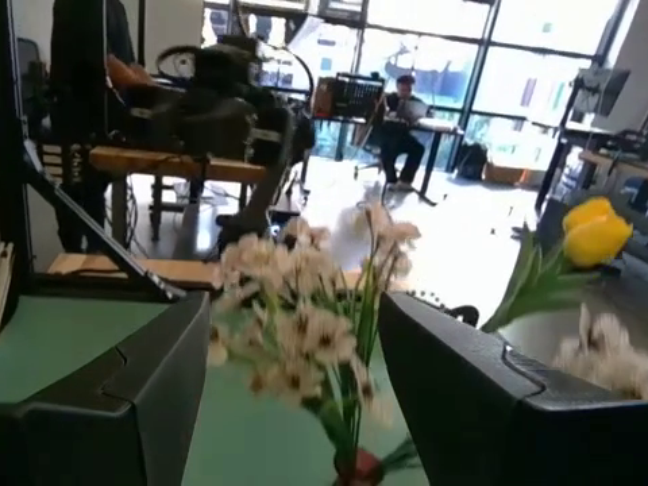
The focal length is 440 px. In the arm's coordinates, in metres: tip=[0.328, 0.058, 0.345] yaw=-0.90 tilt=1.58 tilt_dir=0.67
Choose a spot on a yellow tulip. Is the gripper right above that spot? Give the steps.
Yellow tulip: pixel (594, 242)
Going straight down, the gripper lands: below the picture
Error right in the picture ≈ 0.290 m
Error up in the picture ≈ 0.265 m
Picture right, in the arm's axes = (cos(yaw), sin(yaw)) = (cos(-0.90), sin(-0.90)) = (0.622, -0.783)
Picture up, in the arm's axes = (-sin(yaw), cos(yaw)) = (0.783, 0.622)
Move = error right * picture right + error up * picture up = 0.290 * (0.622, -0.783) + 0.265 * (0.783, 0.622) = (0.388, -0.062) m
New position = tip + move = (0.328, 0.058) + (0.388, -0.062) = (0.716, -0.004) m
Length of the move = sqrt(0.388^2 + (-0.062)^2) = 0.393 m
Lined up (within 0.02 m)? 0.393 >= 0.02, so no
